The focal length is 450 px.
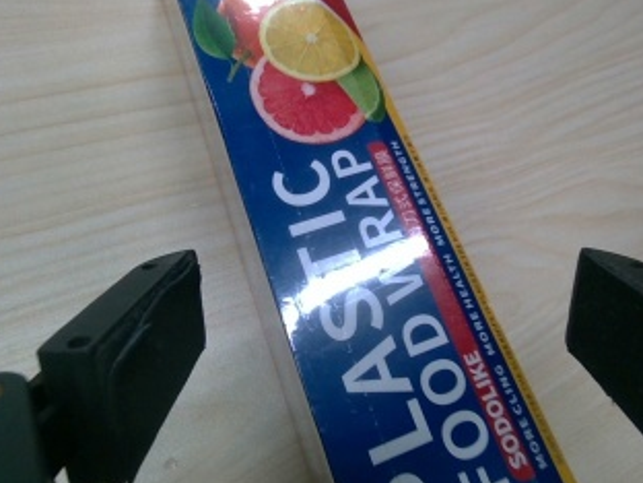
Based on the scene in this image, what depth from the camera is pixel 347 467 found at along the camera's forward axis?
8.8 centimetres

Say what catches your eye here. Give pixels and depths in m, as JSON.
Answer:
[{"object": "box", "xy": [359, 234], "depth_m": 0.106}]

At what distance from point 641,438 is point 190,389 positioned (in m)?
0.158

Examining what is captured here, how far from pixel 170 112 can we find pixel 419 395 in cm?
13.9

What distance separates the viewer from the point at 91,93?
17.2 centimetres

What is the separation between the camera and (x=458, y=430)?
92 mm

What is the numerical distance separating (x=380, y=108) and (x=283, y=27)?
0.036 m

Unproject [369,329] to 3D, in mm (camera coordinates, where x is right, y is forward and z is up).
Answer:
(11, 98, -19)

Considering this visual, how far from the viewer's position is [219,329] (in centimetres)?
14.6

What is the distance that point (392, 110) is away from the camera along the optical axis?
0.412 feet

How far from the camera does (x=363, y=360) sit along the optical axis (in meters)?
0.096

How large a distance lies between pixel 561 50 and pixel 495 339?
195mm

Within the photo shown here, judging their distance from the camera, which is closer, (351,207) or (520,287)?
(351,207)

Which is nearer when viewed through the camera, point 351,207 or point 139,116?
point 351,207

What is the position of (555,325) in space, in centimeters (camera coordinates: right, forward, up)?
(8.9, 16.6, -3.2)

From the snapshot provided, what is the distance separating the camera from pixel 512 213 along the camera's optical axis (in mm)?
182

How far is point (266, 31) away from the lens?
0.412ft

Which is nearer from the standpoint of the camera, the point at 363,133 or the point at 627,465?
the point at 363,133
